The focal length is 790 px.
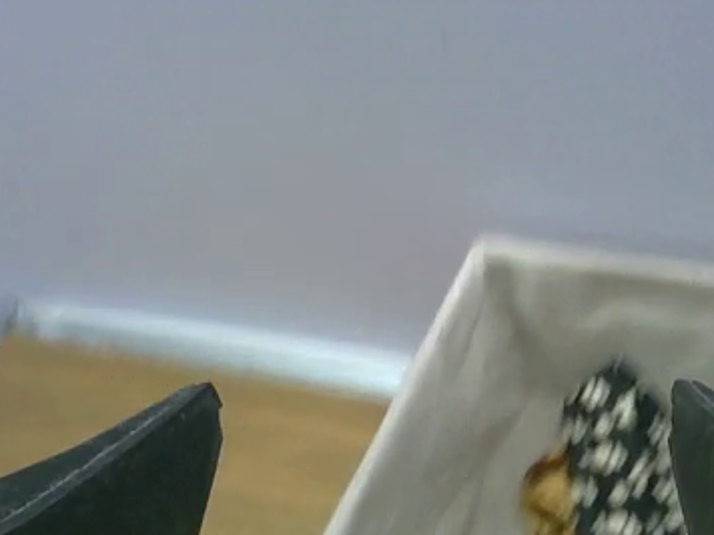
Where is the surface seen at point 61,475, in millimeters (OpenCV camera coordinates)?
(-37, 26, 105)

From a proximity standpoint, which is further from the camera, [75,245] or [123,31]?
[75,245]

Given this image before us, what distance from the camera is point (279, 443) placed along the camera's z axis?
0.71 meters

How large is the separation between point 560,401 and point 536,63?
0.31m

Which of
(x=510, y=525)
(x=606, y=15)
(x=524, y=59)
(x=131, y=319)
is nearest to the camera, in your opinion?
(x=606, y=15)

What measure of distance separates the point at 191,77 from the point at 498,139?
218 millimetres

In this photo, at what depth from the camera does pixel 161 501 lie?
0.414ft

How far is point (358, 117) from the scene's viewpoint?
52.4 centimetres

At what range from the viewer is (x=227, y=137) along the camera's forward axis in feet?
1.95

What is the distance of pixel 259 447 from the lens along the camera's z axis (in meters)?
0.71

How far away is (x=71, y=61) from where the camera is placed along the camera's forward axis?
1.975 feet

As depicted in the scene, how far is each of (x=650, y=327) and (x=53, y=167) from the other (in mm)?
519

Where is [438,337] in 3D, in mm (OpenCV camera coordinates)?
(53, 45, 506)

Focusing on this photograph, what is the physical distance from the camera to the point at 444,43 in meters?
0.45

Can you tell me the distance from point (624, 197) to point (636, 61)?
10.1 centimetres

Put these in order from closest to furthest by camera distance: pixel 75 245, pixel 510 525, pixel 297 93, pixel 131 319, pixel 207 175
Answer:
1. pixel 297 93
2. pixel 510 525
3. pixel 207 175
4. pixel 75 245
5. pixel 131 319

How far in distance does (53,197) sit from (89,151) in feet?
0.34

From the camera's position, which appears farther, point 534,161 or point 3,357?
point 3,357

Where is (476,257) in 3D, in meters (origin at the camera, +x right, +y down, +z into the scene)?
(0.082, -0.007, 0.535)

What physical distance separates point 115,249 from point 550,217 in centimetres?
45.2

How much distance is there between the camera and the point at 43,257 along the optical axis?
0.87 meters

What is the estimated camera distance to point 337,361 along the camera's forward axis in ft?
2.48

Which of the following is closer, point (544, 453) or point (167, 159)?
point (544, 453)
